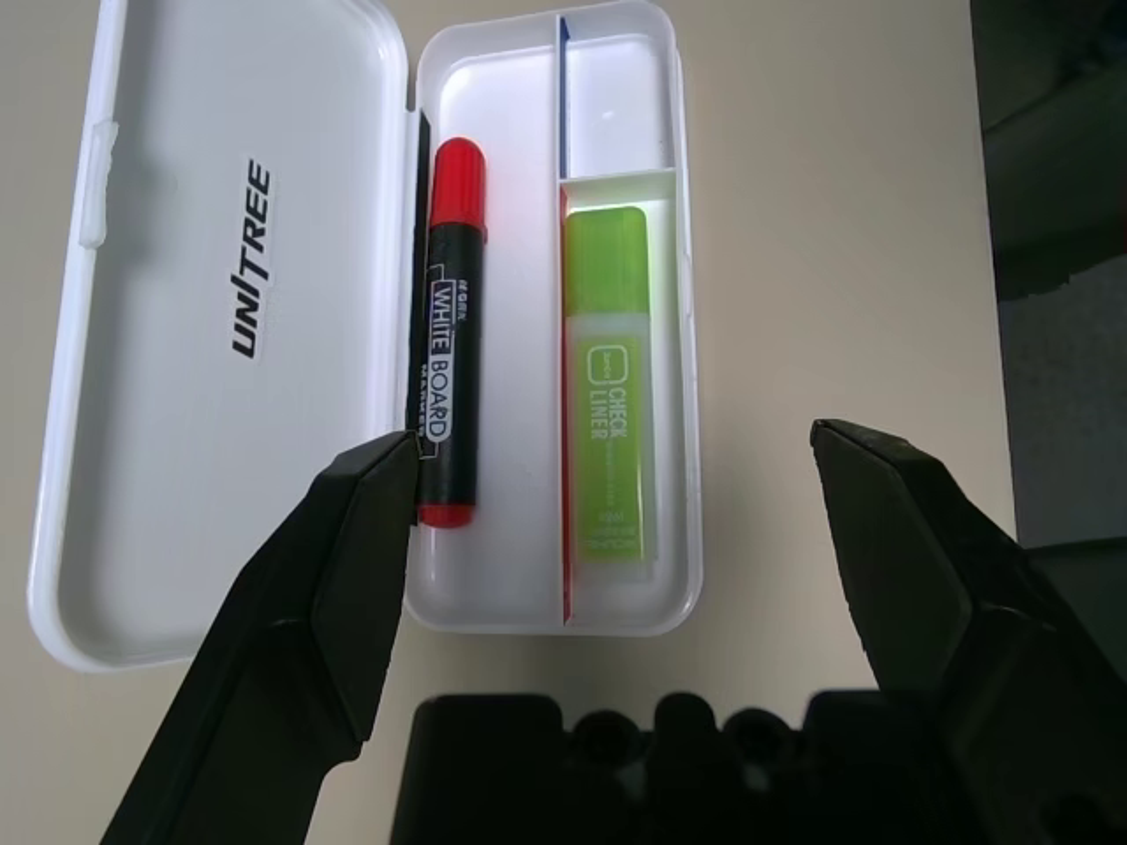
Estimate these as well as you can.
Give me the longest visible dimension of the green highlighter seen at (608, 247). Give it in metres. 0.111 meters
For my lab report, what is the width of the red-and-black marker seen at (451, 356), in metres? 0.016 meters
How much jaw opening does the green highlighter seen at (608, 247) require, in metres? 0.024 meters
Work out how long the red-and-black marker seen at (451, 356) is. Give it in metres. 0.125 meters
Estimate, in the real 3D scene, the distance from the green highlighter seen at (608, 247) to the red-and-black marker seen at (451, 356). Give it in metres. 0.058 meters
